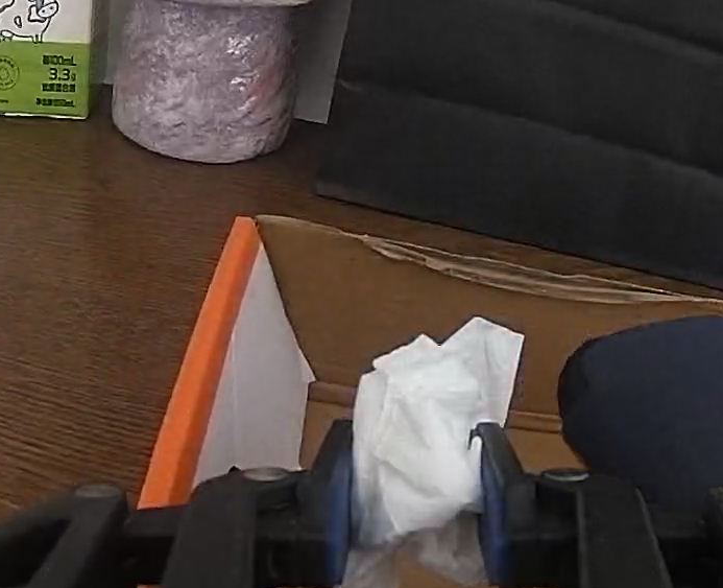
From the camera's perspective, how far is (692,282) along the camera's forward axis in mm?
414

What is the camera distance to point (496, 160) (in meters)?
0.396

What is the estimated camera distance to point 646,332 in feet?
0.628

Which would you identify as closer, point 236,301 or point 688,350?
point 688,350

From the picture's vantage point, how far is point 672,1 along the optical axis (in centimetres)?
33.9

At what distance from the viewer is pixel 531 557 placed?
9.6cm

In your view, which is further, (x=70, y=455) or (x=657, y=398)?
(x=70, y=455)

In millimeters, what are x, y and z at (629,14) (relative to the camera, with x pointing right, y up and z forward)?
(130, 136, 347)

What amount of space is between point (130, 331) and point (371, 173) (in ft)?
0.541

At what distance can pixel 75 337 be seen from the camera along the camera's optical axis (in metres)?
0.293

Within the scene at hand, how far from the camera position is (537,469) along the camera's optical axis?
27.3cm

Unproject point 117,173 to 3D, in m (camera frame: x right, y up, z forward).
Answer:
(-0.131, 0.063, 0.401)

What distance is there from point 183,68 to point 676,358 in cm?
30.5

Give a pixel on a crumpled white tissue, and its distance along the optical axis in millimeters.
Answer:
(425, 436), 127 millimeters

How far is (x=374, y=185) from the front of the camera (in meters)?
0.412

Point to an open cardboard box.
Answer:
(683, 301)

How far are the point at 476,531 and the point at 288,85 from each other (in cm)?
35.5

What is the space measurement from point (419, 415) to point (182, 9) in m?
0.315
